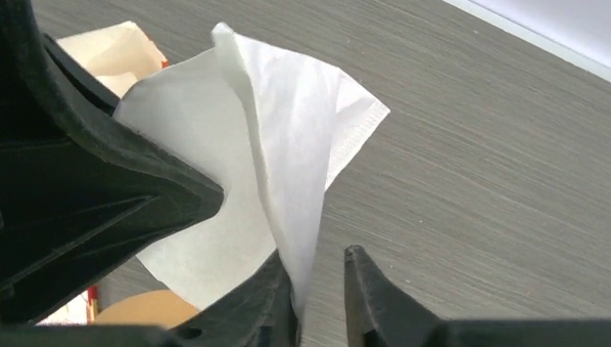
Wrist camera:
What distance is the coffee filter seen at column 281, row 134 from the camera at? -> 0.127 metres
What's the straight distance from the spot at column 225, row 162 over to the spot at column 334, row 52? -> 0.378 metres
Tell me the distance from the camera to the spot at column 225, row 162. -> 0.152 metres
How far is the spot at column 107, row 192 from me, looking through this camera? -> 0.119 metres
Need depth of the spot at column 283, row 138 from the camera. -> 0.127 metres
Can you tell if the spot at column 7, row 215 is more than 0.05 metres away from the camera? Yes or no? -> yes
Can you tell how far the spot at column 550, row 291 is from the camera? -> 0.454 metres
